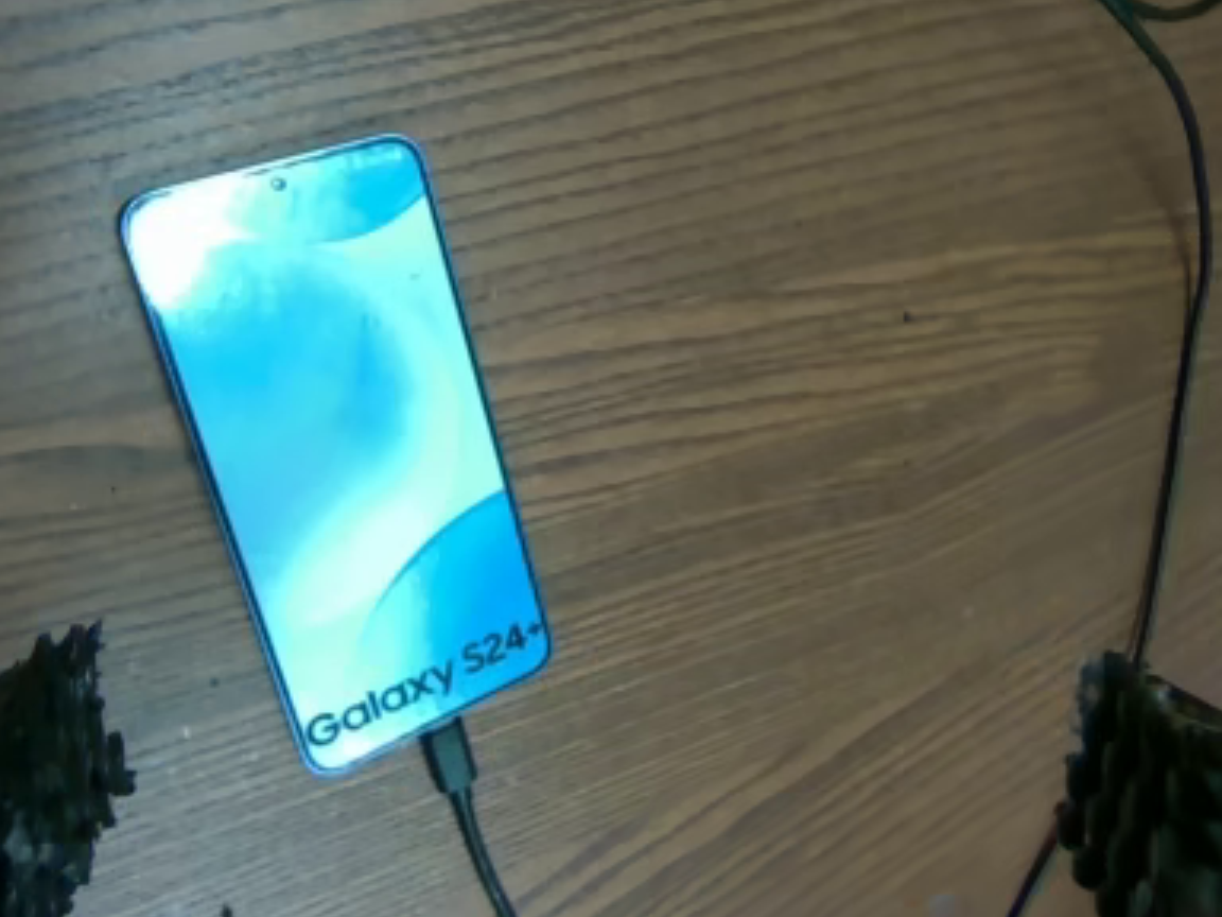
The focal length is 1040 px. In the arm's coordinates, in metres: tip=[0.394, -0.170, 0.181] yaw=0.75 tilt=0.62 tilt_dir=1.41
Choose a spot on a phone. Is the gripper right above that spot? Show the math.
Phone: pixel (291, 256)
Where the gripper would land: (229, 424)
Offset right in the picture ≈ 0.016 m
Offset up in the picture ≈ 0.042 m
Picture right, in the arm's axes = (cos(yaw), sin(yaw)) = (cos(0.75), sin(0.75)) = (0.732, 0.682)
Picture up, in the arm's axes = (-sin(yaw), cos(yaw)) = (-0.682, 0.732)
Move = offset right * picture right + offset up * picture up = 0.016 * (0.732, 0.682) + 0.042 * (-0.682, 0.732) = (-0.017, 0.042) m
New position = tip + move = (0.394, -0.170) + (-0.017, 0.042) = (0.377, -0.128) m
Distance to move = sqrt((-0.017)^2 + 0.042^2) = 0.045 m
Lined up (within 0.02 m)? 0.045 >= 0.02, so no
